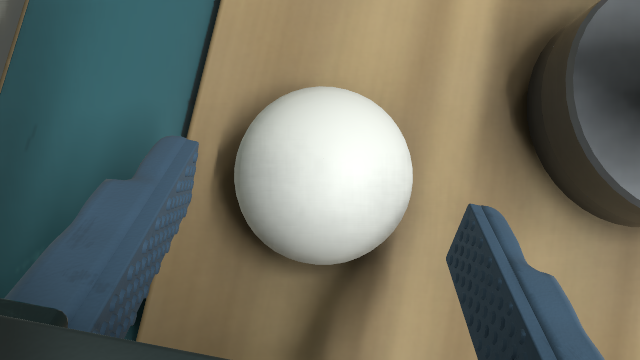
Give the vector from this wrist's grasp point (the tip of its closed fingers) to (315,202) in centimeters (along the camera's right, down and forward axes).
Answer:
(-0.4, 0.0, 0.3)

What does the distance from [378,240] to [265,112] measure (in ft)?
0.178

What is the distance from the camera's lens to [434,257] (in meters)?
0.200

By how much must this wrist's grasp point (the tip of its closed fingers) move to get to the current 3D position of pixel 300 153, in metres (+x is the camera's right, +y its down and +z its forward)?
(-0.008, -0.014, 0.003)

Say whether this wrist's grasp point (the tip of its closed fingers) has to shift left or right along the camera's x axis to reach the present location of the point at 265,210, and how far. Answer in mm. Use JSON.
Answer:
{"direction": "left", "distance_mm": 19}

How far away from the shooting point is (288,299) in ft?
0.627

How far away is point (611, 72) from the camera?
18.5cm

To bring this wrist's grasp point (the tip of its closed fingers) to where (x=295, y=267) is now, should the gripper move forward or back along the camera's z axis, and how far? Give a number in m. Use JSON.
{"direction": "forward", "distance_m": 0.040}

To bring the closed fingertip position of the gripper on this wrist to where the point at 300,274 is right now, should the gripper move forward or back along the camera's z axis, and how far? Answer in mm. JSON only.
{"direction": "forward", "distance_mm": 40}

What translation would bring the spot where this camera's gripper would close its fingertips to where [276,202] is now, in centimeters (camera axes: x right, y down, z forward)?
(-1.5, 0.0, 0.6)

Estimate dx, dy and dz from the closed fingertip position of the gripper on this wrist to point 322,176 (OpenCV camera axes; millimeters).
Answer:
(-2, -7, 2)

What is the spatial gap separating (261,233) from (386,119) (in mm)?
53

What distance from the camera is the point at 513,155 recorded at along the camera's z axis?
0.209 m

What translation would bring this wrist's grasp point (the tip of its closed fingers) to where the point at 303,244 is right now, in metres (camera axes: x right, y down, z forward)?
(-0.007, 0.013, 0.011)

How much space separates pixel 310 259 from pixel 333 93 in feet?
0.173

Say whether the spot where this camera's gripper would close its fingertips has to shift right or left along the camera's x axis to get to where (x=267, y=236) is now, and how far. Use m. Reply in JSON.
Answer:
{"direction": "left", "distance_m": 0.019}

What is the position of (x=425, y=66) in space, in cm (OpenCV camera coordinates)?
(4.1, -4.4, 20.9)

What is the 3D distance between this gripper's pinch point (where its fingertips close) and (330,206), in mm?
4

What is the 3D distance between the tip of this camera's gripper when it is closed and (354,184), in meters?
0.010

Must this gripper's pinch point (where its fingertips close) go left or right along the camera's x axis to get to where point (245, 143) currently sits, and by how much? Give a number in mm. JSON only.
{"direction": "left", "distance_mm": 26}
